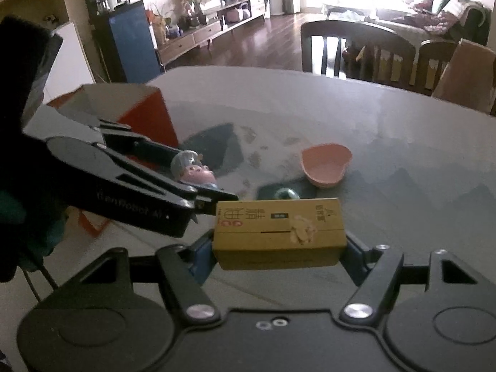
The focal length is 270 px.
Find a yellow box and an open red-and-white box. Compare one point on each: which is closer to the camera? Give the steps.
Yellow box: pixel (279, 234), depth ≈ 12.2 cm
Open red-and-white box: pixel (143, 106), depth ≈ 32.5 cm
Depths: 12.2 < 32.5
Closer: yellow box
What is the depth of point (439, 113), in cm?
44.1
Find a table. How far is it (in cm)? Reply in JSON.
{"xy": [430, 157], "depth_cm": 36.0}
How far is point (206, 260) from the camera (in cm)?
11.1
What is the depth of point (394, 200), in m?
0.311
